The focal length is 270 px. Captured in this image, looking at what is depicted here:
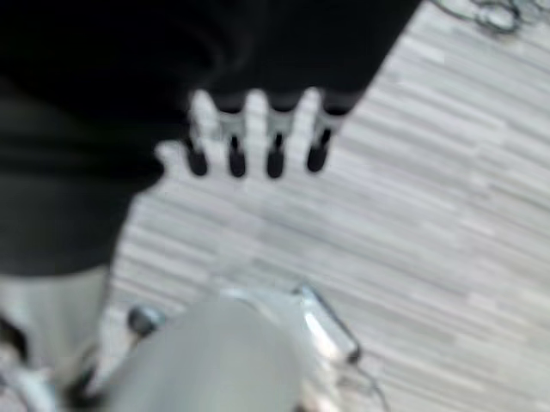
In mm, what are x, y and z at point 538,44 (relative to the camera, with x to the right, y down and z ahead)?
(856, -541, 818)

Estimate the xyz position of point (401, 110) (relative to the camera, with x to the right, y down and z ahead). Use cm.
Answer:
(38.1, -29.6, 74.6)

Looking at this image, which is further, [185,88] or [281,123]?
[281,123]

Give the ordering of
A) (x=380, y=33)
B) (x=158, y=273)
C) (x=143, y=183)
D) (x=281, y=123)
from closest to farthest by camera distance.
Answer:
(x=380, y=33) → (x=143, y=183) → (x=281, y=123) → (x=158, y=273)

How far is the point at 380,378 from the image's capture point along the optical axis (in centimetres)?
61.8

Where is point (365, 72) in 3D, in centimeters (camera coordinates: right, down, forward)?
(3.4, -4.8, 9.0)

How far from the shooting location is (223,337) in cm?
18.3

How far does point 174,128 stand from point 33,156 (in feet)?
0.151

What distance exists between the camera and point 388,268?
0.666 metres

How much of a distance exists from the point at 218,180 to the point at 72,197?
1.879 feet

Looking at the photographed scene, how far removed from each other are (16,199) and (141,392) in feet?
0.414

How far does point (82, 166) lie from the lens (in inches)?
3.81

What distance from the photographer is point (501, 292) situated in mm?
674

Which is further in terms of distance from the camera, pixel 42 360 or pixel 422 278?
pixel 422 278

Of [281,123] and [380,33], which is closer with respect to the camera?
[380,33]

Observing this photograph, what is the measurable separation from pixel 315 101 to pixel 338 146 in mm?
136

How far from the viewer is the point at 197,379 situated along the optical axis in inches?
6.43

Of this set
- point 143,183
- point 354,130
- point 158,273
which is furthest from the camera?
point 354,130

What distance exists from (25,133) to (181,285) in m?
0.575

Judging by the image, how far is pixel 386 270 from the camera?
66.5 cm

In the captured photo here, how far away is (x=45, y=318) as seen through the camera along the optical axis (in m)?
0.140

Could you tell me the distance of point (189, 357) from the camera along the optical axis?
0.170 metres
